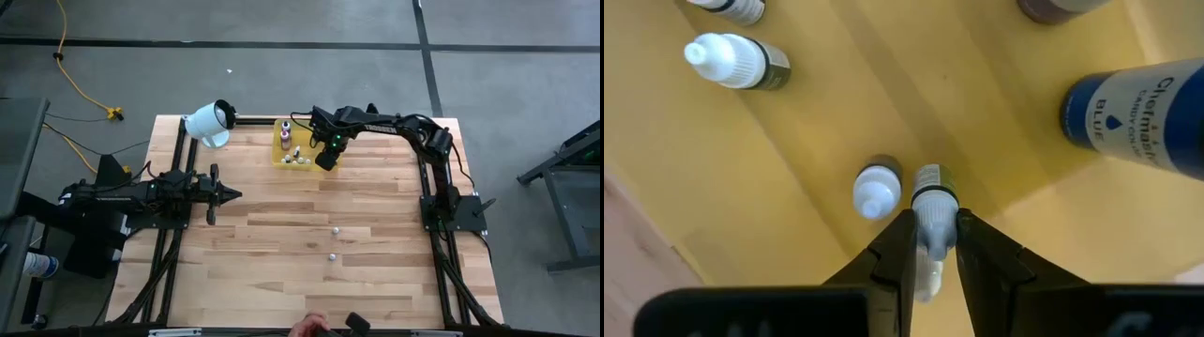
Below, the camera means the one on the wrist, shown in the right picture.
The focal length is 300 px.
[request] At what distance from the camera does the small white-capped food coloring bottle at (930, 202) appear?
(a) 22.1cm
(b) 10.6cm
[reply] (b) 10.6cm
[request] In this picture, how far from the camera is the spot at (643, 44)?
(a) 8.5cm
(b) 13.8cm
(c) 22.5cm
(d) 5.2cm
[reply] (b) 13.8cm
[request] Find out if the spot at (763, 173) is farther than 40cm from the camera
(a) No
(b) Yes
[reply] (a) No
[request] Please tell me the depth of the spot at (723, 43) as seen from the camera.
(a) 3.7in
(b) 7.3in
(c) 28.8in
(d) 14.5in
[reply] (a) 3.7in
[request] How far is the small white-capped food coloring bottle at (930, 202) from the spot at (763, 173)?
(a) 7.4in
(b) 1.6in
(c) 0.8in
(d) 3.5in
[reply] (d) 3.5in
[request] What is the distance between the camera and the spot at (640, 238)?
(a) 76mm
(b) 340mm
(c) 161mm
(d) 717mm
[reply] (c) 161mm
